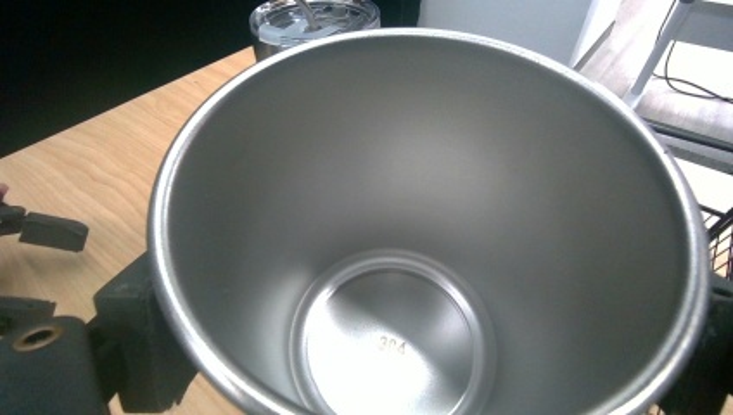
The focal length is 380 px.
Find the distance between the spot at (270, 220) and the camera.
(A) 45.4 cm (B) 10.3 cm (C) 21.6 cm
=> (B) 10.3 cm
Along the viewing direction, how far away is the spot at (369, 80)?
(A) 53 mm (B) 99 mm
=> (B) 99 mm
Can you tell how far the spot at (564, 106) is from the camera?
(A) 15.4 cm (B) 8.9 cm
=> (B) 8.9 cm
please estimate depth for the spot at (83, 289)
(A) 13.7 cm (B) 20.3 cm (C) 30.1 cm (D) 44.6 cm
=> (C) 30.1 cm
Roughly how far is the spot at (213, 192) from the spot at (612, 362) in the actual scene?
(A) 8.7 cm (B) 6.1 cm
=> (A) 8.7 cm
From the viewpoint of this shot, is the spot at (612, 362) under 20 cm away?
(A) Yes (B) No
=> (A) Yes
